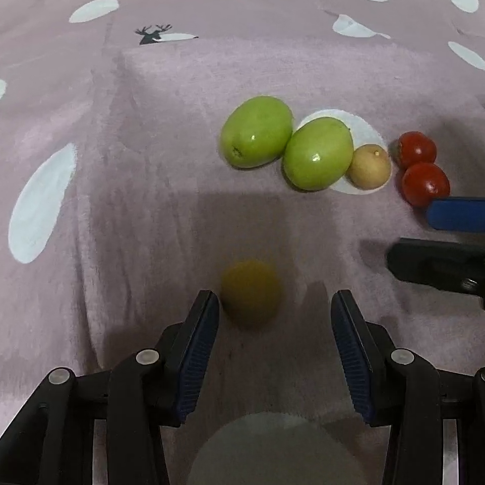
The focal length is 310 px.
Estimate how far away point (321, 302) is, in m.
0.142
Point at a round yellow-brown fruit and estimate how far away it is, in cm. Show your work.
Location: (249, 283)
Opposite edges: (251, 259), (251, 328)
Span in the image = 328 - 259 = 69 px
Real span ~ 3.0 cm
Depth = focal length * real span / span in the image = 310 * 3.0 / 69 = 13.5 cm
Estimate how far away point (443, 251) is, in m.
0.105
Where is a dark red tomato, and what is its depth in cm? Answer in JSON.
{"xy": [423, 183], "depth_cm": 16.6}
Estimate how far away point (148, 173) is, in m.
0.152
